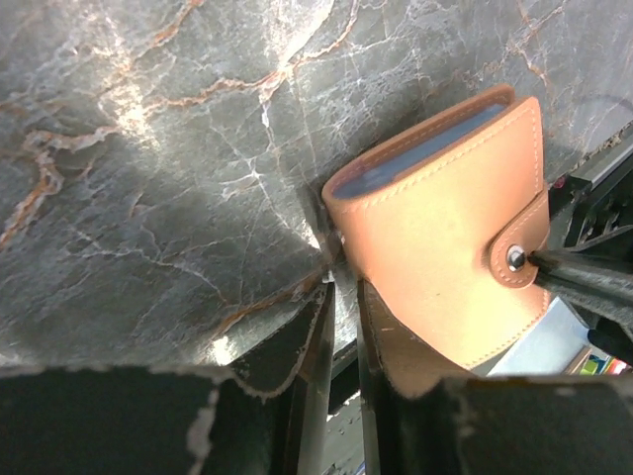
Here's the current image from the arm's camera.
Q1. Which one is closer up, the surface at <526, 299> or the surface at <606, 362>?
A1. Going with the surface at <526, 299>.

Q2. Checking: how far is the surface at <576, 178> from my camera right now? Report lengths in centimetres.
A2. Around 30.4 cm.

Q3. What distance separates the surface at <499, 30> from the camera? Report lengths in centimetres.
A3. 15.6 cm or so.

Q4. So how far away from us is the surface at <480, 277> in this picture? Report lengths in centimetres.
A4. Its depth is about 15.1 cm.

Q5. What is the direct line distance between the surface at <480, 277> and the surface at <526, 299>? Report lengths in centimetres.
A5. Approximately 3.3 cm.

Q6. Depth reading at the surface at <302, 122>? Report lengths in centimetres.
A6. About 11.4 cm.

